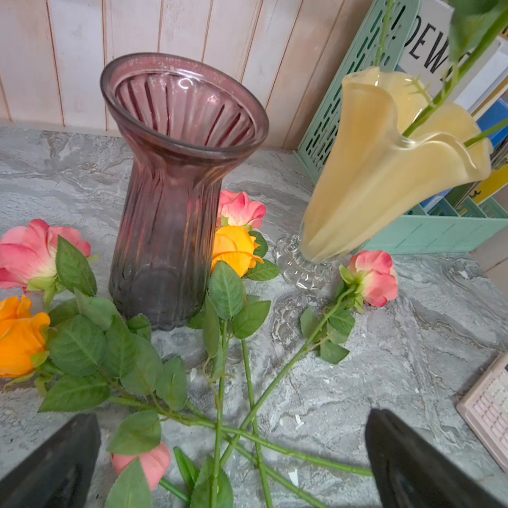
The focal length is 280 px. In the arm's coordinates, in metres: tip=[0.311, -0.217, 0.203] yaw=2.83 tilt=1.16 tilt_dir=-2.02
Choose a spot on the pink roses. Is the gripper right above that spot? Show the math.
Pink roses: at (30, 255)
Going straight down, the gripper lands at: (170, 467)
Offset right in the image ≈ -0.150 m
Offset up in the image ≈ 0.148 m
Image right, in the arm's axes = (cos(yaw), sin(yaw)) = (cos(2.83), sin(2.83)) = (-0.952, 0.307)
Image up, in the arm's axes = (-sin(yaw), cos(yaw)) = (-0.307, -0.952)
Move = offset right × image right + offset up × image up = -0.150 × (-0.952, 0.307) + 0.148 × (-0.307, -0.952) = (0.097, -0.187) m
Goal = tip + move = (0.311, -0.217) + (0.097, -0.187) = (0.408, -0.404) m
Length of the move = √(0.097² + (-0.187)²) = 0.211 m
Lined up (within 0.02 m)? 0.211 ≥ 0.02, so no
